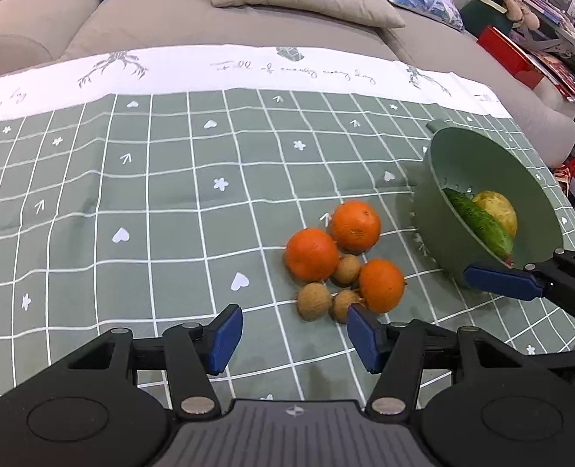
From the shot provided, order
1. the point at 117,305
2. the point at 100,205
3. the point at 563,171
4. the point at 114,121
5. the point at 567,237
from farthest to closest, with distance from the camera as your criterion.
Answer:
the point at 563,171, the point at 567,237, the point at 114,121, the point at 100,205, the point at 117,305

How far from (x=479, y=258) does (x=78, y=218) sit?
13.47 inches

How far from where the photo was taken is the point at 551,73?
880mm

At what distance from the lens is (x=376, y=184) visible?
1.140ft

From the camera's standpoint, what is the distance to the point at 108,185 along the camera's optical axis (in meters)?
0.272

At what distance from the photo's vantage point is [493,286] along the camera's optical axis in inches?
6.60

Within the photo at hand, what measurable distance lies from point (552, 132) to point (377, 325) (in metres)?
1.272

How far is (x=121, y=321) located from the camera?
21.1 cm

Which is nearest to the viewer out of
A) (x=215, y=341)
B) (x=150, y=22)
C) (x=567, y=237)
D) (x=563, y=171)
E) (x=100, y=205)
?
(x=215, y=341)

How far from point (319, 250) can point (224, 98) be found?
25.4 centimetres

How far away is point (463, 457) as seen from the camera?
0.039 meters

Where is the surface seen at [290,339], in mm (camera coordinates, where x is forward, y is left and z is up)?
(238, -2, -81)

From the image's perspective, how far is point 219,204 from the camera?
0.291 metres

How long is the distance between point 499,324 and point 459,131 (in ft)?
0.720

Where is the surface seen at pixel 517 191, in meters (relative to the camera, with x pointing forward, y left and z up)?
(0.332, -0.290, 0.053)

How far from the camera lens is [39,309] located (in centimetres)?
19.6

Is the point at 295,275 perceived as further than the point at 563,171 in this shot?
No

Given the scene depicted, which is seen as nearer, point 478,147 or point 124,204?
point 124,204

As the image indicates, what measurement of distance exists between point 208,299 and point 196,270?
1.05 inches

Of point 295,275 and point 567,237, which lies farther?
point 567,237

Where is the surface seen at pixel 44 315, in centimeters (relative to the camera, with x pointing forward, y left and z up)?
(19.4, 19.0, -6.4)

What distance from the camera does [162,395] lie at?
0.191m
